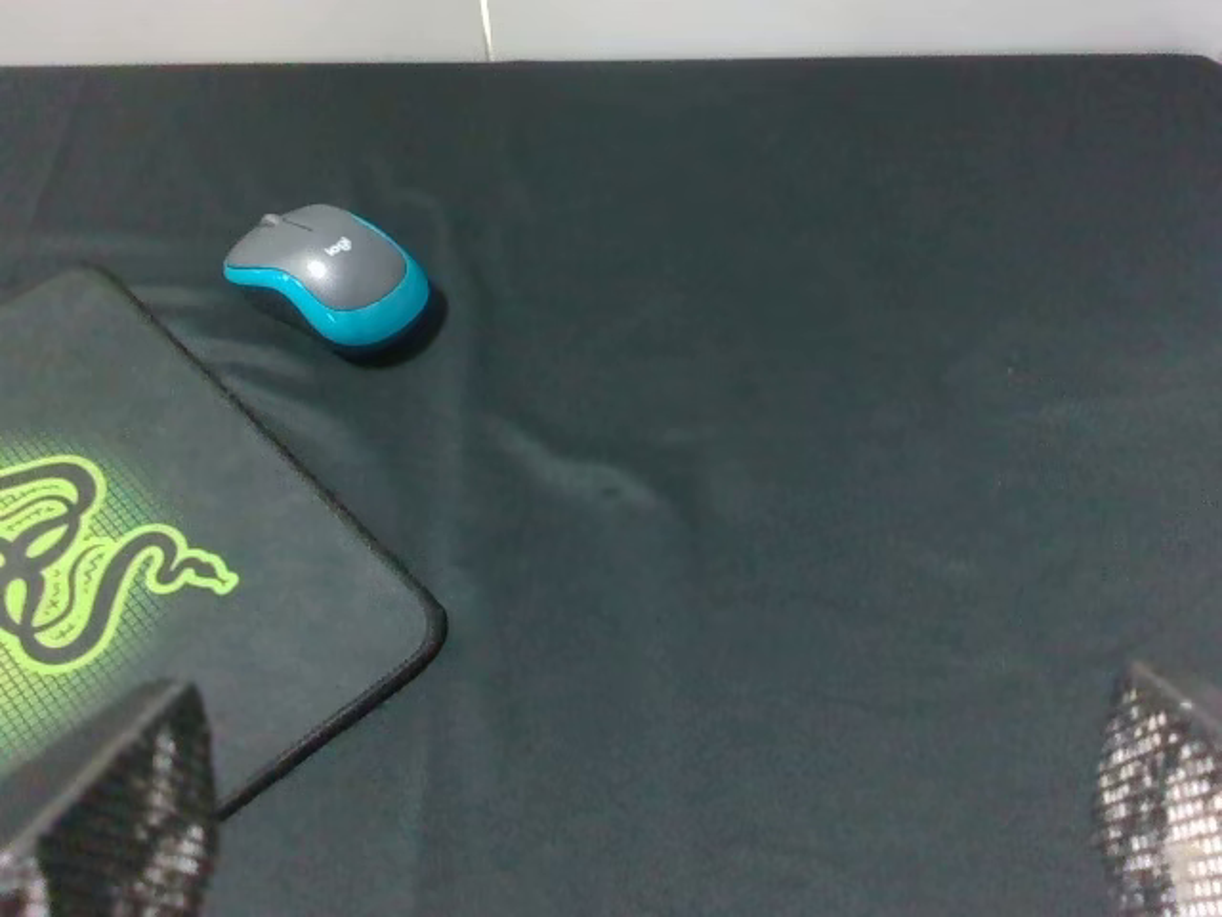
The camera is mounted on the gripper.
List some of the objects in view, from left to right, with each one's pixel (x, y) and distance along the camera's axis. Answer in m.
1. black mouse pad: [149, 528], 0.432 m
2. blue gray computer mouse: [338, 277], 0.464 m

